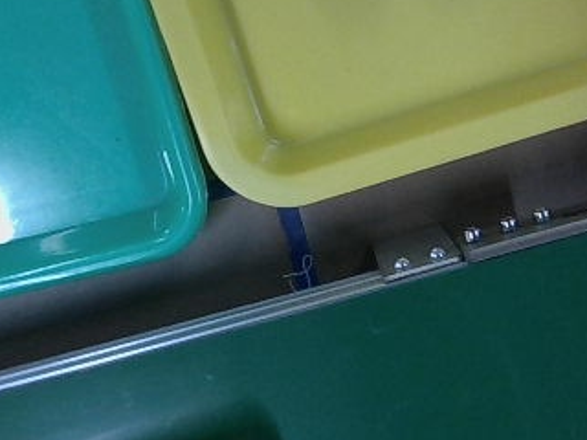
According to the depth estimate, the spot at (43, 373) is 355 millimetres from the camera.
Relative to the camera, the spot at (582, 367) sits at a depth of 339 millimetres.
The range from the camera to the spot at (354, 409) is 348 millimetres.
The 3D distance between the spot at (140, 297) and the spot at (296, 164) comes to 104 millimetres.
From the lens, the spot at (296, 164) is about 376 millimetres away.
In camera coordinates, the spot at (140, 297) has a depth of 415 millimetres.
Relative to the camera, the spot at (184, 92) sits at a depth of 363 millimetres.
